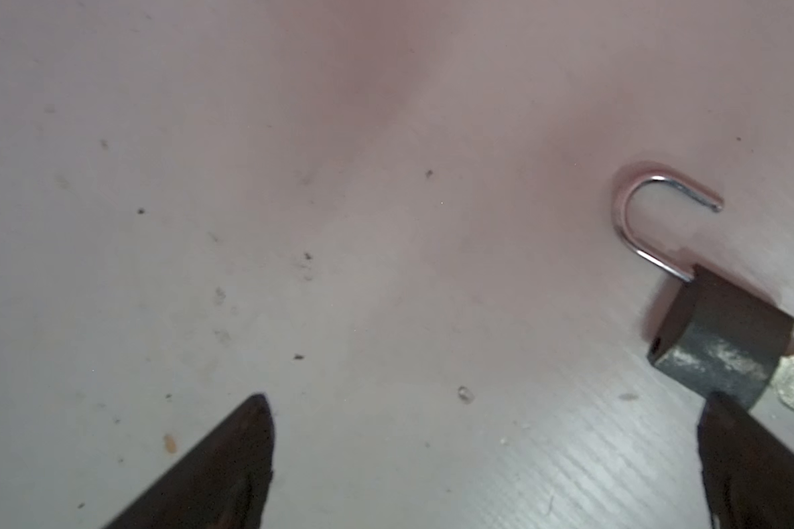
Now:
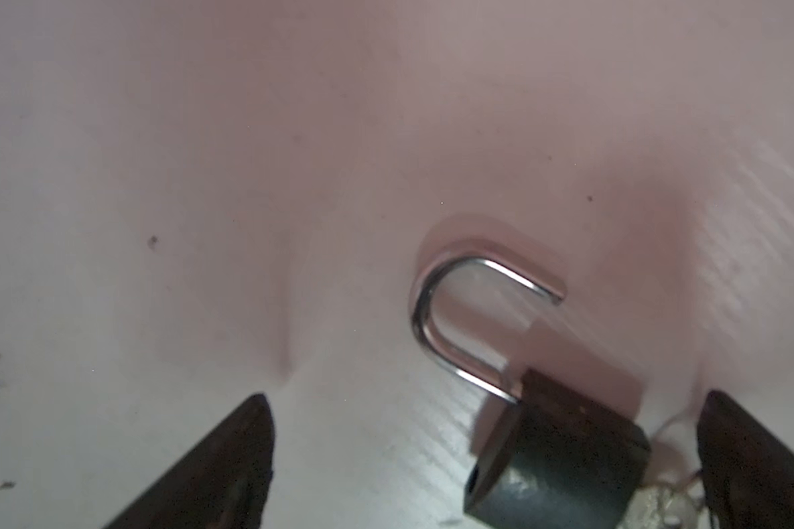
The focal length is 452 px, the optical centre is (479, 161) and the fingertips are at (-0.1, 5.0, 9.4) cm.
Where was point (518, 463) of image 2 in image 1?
[696, 321]
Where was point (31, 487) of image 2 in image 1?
[315, 360]
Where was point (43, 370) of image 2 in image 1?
[339, 268]
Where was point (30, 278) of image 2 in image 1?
[343, 200]
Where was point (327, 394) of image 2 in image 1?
[542, 286]
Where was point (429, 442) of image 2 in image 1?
[615, 326]
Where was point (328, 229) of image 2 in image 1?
[553, 162]
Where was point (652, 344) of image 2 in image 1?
[787, 247]
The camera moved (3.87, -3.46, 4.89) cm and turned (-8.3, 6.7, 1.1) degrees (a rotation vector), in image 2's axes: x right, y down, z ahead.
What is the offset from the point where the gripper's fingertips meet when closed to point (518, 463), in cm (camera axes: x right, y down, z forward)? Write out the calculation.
Same point in image 1: (696, 321)
Lens distortion: small
Without the rotation = (696, 321) rotated by (8.3, -6.7, -1.1) degrees = (630, 242)
Shift in y = 242 − 463 = -221 px
Pixels from centre = 242 − 161 = 81 px
Depth = (focal length × move down − pixels from centre × move ahead) ÷ shift = (452 × (-3.46) − 81 × 4.89) ÷ (-221) = (-1563.92 − 396.09) ÷ (-221) = -1960.01 ÷ (-221) = 8.9 cm
Right of the camera ≈ 0.8 cm
Down from the camera ≈ 5.6 cm
Offset = (right, down, depth) − fingertips = (0.8, 5.6, 8.9) − (-0.1, 5.0, 9.4) = (0.9, 0.6, -0.5) cm
Between the fingers? yes
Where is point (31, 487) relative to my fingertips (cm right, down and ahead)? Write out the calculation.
Same point in image 1: (315, 360)
Lens distortion: small
Without the rotation = (315, 360) rotated by (8.3, -6.7, -1.1) degrees = (266, 297)
Shift in x = 266 − 31 = 235 px
Pixels from centre = 266 − 479 = -213 px
Depth = (focal length × move right − pixels from centre × move ahead) ÷ shift = (452 × 3.87 − (-213) × 4.89) ÷ 235 = (1749.24 − (-1041.57)) ÷ 235 = 2790.81 ÷ 235 = 11.9 cm
Right of the camera ≈ -11.8 cm
Down from the camera ≈ 8.1 cm
Offset = (right, down, depth) − fingertips = (-11.8, 8.1, 11.9) − (-0.1, 5.0, 9.4) = (-11.7, 3.1, 2.5) cm
Between the fingers? no
